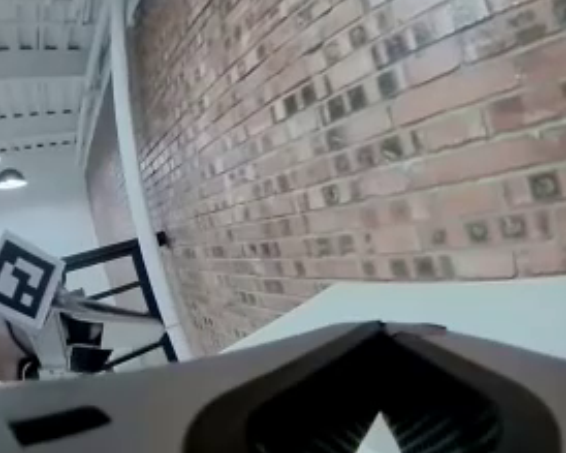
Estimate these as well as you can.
Input: I want the one farther from the camera, point (x=213, y=183) or point (x=104, y=127). Tell me briefly.
Output: That would be point (x=104, y=127).
Input: how far is point (x=135, y=13) from point (x=507, y=267) in real life
Report lengths in inches. Tell me briefly.
Output: It comes to 94 inches.
Input: How much farther into the scene does point (x=135, y=13) lie than point (x=488, y=56) (inches)? Tell me briefly.
Output: I'd say 56 inches.
Input: I need to know: is point (x=178, y=253) nearer the camera than point (x=507, y=267) is? True or false?
Output: false
Input: How far off is point (x=213, y=183) from point (x=315, y=69) (inches)? Tell me briefly.
Output: Somewhere around 26 inches.
Input: Guess how far point (x=315, y=69) is from the lens. Report lengths in inches. Tell me briefly.
Output: Close to 26 inches.
Input: Now find how far point (x=104, y=127) is from point (x=178, y=253). Report lengths in inches. Tell me briefly.
Output: That's roughly 71 inches.
